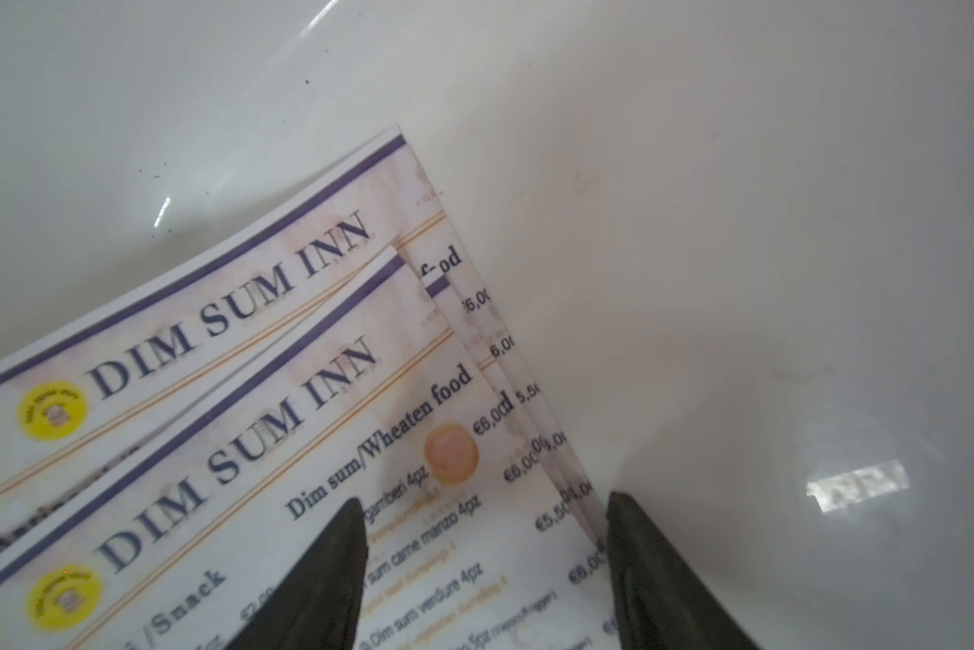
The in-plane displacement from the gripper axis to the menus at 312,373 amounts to 0.05 m to the left and 0.02 m up.
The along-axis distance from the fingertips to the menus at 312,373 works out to 0.02 m.
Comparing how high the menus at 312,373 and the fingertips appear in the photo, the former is higher.
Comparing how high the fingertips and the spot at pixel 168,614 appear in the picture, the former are higher.
